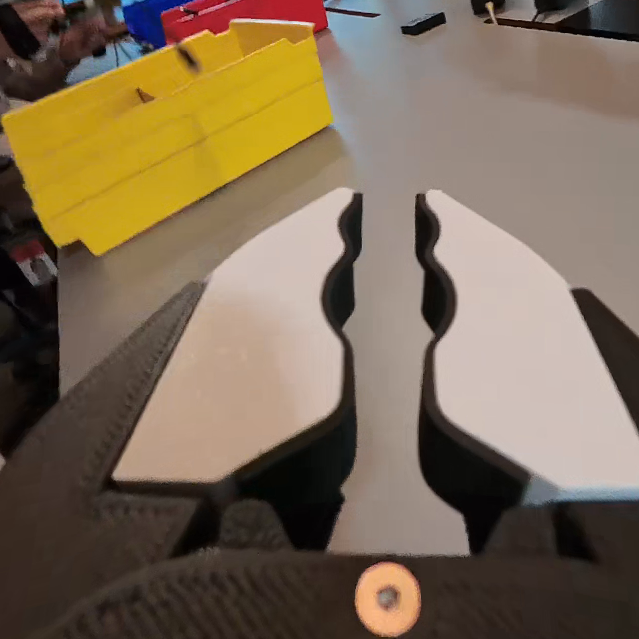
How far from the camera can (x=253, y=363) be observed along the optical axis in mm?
85

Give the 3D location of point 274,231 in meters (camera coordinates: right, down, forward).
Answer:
(-0.008, -0.019, 0.111)

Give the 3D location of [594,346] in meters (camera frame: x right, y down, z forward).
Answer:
(0.043, 0.004, 0.081)

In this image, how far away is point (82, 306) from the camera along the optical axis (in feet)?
1.466

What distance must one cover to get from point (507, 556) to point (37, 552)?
0.163 ft

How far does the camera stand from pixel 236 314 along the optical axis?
0.093 m

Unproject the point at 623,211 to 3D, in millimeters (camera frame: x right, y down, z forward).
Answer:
(190, -68, 306)

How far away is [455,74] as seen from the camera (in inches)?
21.98

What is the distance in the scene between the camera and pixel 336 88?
2.114 ft

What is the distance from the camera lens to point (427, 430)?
77 mm

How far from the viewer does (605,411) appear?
7.3 cm

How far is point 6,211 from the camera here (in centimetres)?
109.9

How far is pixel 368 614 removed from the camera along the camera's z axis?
5.6 cm
